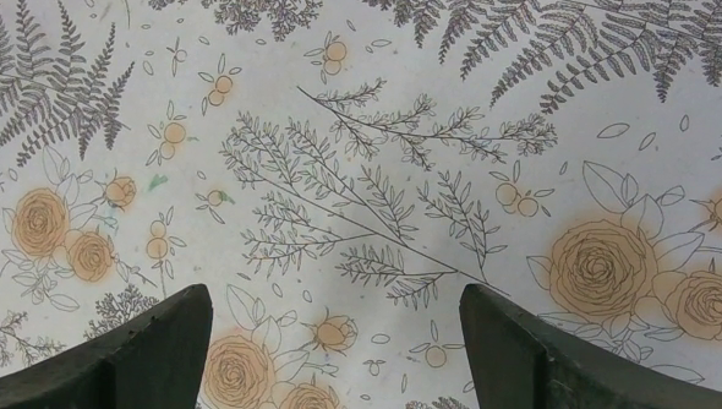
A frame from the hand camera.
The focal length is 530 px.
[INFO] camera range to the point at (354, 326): 24.1 centimetres.
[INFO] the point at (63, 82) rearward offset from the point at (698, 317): 8.9 centimetres.
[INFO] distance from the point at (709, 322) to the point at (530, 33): 13.8 centimetres.
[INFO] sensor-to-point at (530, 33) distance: 23.8 centimetres.
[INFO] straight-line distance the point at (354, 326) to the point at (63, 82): 21.7 centimetres.
